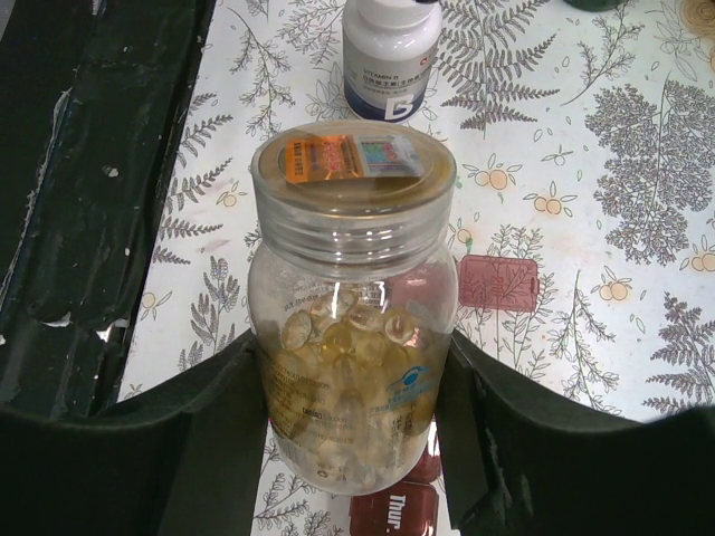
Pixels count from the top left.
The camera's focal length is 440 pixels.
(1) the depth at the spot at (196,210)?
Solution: 258 mm.
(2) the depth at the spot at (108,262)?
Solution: 253 mm.
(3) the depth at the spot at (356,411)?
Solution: 102 mm.
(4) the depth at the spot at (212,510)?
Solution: 83 mm.
